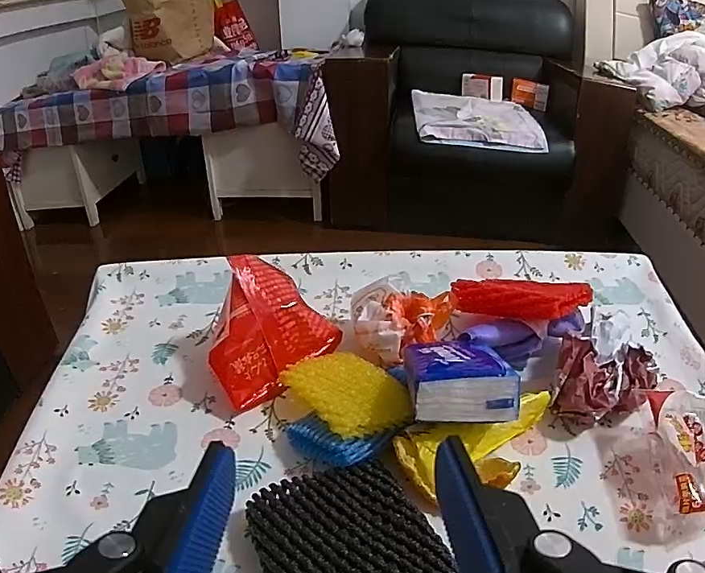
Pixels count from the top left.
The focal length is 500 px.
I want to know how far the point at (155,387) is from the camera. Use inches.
12.2 in
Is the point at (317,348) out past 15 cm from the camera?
Yes
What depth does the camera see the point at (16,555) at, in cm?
18.9 cm
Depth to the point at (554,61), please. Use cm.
154.7 cm
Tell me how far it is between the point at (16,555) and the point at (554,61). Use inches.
74.5 in
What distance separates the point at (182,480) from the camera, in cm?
24.8 cm
